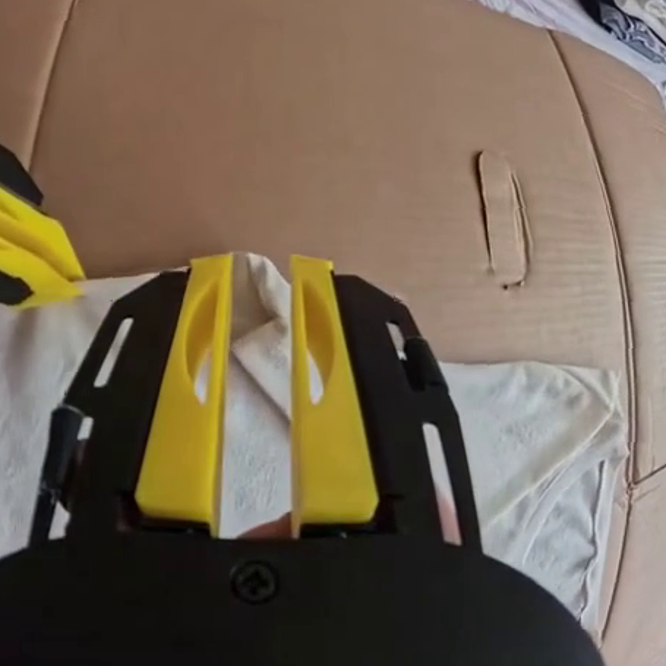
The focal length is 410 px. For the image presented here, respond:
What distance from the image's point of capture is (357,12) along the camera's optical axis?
31.7 centimetres

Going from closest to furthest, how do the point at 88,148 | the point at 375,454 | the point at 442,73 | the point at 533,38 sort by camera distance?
the point at 375,454 < the point at 88,148 < the point at 442,73 < the point at 533,38

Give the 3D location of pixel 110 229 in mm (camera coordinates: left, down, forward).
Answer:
(143, -65, 233)

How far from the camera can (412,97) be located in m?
0.326

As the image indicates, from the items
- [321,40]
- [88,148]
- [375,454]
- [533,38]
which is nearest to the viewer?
[375,454]

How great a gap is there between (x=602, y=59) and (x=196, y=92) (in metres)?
0.589

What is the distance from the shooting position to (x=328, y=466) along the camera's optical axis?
2.80 inches

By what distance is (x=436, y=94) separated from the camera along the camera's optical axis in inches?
13.26

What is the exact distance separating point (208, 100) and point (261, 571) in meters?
0.303

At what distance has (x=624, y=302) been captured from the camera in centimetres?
40.1

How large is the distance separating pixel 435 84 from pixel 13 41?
0.378 meters

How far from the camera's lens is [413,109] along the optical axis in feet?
1.067

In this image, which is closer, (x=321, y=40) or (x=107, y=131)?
(x=107, y=131)

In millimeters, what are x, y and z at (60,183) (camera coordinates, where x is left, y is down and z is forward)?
(180, -96, 221)

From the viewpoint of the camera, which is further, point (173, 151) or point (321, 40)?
point (321, 40)

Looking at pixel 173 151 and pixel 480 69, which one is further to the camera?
pixel 480 69

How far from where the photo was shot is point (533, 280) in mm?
354

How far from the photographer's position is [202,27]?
262 millimetres

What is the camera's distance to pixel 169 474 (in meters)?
0.065

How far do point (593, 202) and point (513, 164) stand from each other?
12.4 cm

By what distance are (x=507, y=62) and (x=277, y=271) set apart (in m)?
0.373

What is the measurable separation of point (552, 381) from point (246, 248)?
276 millimetres

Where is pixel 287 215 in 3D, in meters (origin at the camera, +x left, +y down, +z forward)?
(0.030, -0.081, 0.277)
